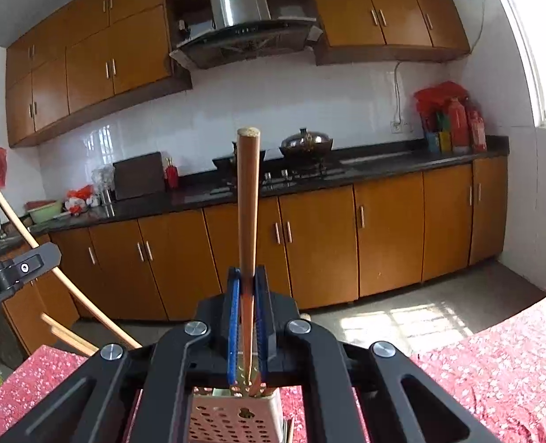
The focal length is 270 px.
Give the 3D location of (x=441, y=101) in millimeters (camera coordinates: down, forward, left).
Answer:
(-797, 1496, -1193)

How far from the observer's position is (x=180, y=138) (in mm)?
1800

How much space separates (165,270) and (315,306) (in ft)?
2.905

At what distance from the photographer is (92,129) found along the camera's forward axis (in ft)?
5.794

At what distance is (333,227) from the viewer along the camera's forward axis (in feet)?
4.526

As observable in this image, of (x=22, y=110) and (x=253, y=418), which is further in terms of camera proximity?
(x=22, y=110)

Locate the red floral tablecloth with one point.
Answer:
(513, 361)

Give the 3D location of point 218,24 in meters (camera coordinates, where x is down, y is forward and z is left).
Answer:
(-1.196, 1.315, 0.303)

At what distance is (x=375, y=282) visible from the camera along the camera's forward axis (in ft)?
4.886

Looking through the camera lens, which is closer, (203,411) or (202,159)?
(203,411)

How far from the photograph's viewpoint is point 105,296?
1515 millimetres

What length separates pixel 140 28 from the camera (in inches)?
48.70

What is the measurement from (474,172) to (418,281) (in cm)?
74.0

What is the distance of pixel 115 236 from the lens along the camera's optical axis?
1.384 meters

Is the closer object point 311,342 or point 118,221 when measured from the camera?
point 311,342

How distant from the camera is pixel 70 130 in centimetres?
175.9

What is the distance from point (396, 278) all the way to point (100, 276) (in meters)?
1.825

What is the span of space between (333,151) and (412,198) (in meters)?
0.694
